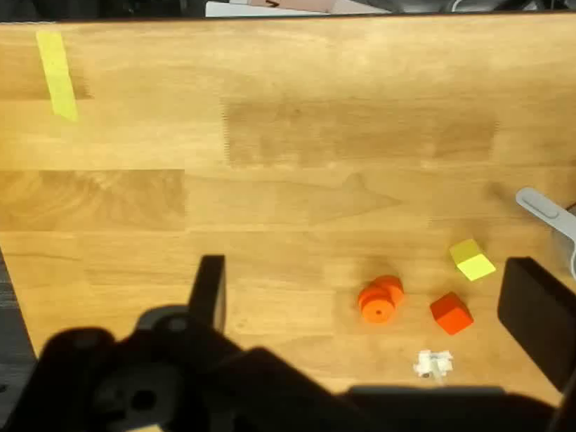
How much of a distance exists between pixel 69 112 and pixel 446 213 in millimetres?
408

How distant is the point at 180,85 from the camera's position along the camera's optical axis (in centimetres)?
49.7

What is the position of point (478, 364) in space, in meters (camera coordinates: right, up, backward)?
(0.244, -0.191, -0.673)

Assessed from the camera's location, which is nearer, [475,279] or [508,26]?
[508,26]

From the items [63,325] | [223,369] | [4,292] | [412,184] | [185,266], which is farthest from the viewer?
[4,292]

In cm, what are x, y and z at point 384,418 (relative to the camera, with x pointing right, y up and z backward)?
(1.6, -3.3, -8.6)

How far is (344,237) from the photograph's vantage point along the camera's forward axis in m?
0.580

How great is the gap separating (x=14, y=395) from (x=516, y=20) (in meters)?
2.011

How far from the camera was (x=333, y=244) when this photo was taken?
585 mm

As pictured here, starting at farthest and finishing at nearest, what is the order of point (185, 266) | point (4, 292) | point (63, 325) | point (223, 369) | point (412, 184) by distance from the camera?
point (4, 292) > point (63, 325) > point (185, 266) > point (412, 184) > point (223, 369)

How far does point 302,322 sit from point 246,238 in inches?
5.47

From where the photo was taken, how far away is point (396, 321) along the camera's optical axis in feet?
2.097

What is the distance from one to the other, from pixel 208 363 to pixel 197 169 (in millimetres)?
457

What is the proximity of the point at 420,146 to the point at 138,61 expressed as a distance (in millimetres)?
290

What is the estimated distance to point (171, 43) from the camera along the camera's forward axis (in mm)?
478

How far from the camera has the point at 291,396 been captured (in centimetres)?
8.6

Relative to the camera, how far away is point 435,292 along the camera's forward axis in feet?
2.028

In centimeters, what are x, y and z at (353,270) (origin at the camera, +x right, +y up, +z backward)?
(7.6, -6.4, -60.3)

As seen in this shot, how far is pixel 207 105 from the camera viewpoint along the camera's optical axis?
50.6 centimetres

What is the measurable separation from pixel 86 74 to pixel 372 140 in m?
0.289

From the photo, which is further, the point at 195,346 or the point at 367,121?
the point at 367,121

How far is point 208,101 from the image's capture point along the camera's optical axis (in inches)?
19.87

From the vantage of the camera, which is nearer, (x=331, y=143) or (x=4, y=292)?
(x=331, y=143)
